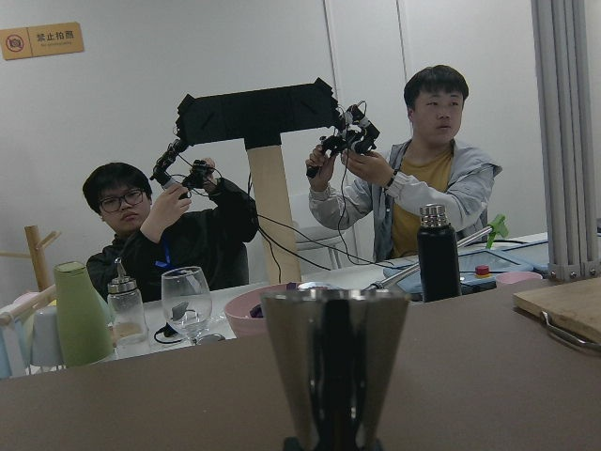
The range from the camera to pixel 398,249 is 156.1 centimeters.
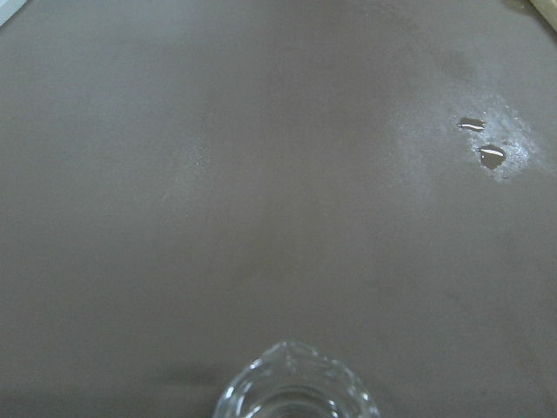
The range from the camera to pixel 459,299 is 20.7 centimeters.
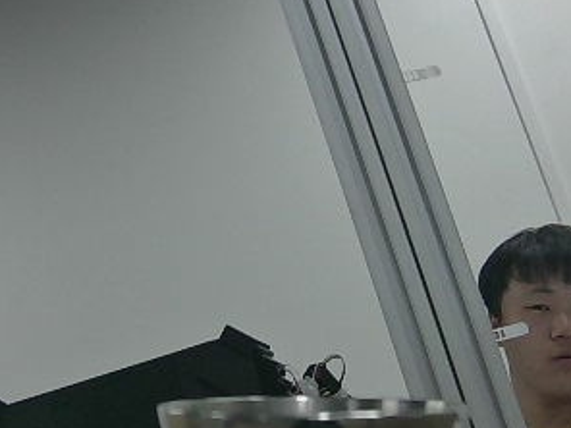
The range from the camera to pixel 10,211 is 268.2 centimeters.
